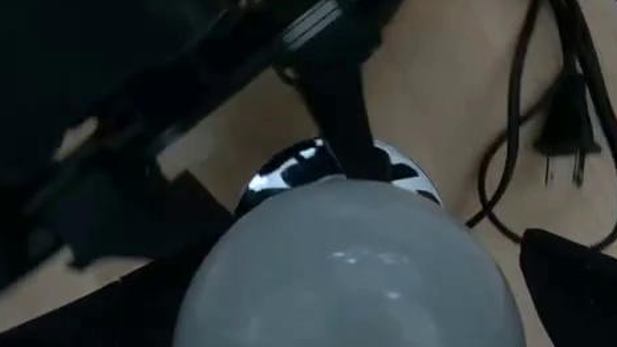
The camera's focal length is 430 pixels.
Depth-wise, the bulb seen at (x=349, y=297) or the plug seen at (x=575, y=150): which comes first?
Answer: The bulb.
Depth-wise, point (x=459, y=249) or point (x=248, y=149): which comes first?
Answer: Point (x=459, y=249).
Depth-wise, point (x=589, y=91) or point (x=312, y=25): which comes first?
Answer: Point (x=312, y=25).
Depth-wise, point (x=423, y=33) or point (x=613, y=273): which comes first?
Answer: Point (x=613, y=273).
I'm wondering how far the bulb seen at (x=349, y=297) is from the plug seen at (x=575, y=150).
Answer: ~6.9 inches.
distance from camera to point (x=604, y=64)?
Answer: ~7.6 inches.
